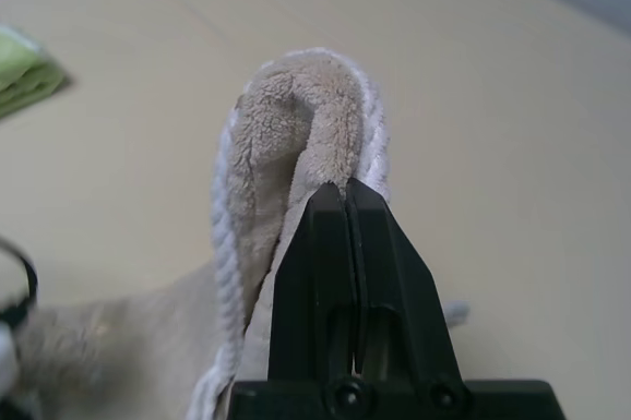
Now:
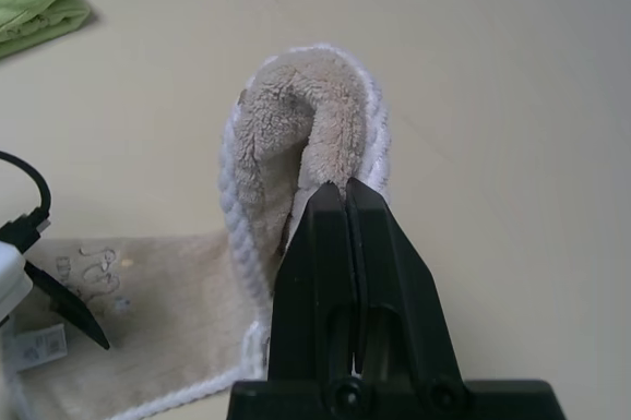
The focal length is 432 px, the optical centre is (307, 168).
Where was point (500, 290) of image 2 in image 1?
[482, 323]
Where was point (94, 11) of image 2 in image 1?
[68, 75]
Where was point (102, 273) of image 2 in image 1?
[76, 342]
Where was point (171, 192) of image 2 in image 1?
[149, 249]
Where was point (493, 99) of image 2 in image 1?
[461, 133]
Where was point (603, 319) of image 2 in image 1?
[586, 343]
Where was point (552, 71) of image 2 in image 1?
[514, 102]
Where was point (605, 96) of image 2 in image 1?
[566, 122]
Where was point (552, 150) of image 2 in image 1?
[521, 178]
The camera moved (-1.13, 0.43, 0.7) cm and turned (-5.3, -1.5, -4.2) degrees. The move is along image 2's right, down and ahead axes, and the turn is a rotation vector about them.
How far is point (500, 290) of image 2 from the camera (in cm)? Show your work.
Match in image 1: (482, 323)
Lens distortion: small
Corrected for the turn = (482, 323) rotated by (5.3, 1.5, 4.2) degrees = (480, 293)
Shift in x = 480 - 500 = -20 px
Pixels from centre = 480 - 307 = 173 px
Depth = (focal length · move right - pixels from centre · move ahead) / shift = (432 · (-1.13) - 173 · 0.7) / (-20) = (-488.16 - 121.1) / (-20) = -609.26 / (-20) = 30.5 cm
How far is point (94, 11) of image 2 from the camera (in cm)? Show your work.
Match in image 1: (68, 75)
Lens distortion: small
Corrected for the turn = (68, 75) rotated by (5.3, 1.5, 4.2) degrees = (85, 17)
Shift in x = 85 - 94 = -9 px, too small to triangulate
Depth by eye ≈ 42.1 cm
